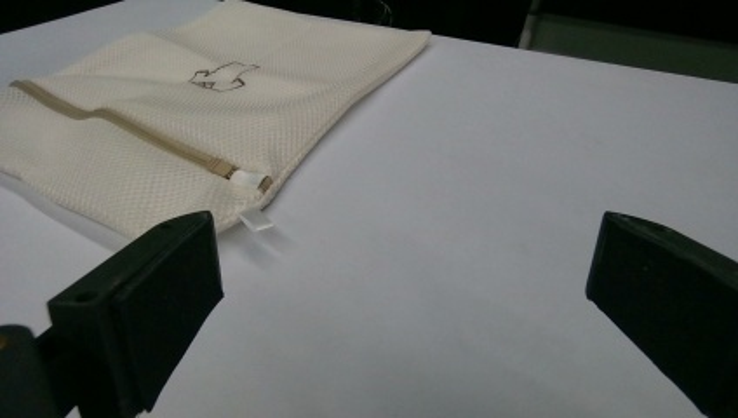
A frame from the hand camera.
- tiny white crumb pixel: No tiny white crumb in this image
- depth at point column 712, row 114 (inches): 12.6
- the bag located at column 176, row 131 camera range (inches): 10.3
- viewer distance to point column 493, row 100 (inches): 13.1
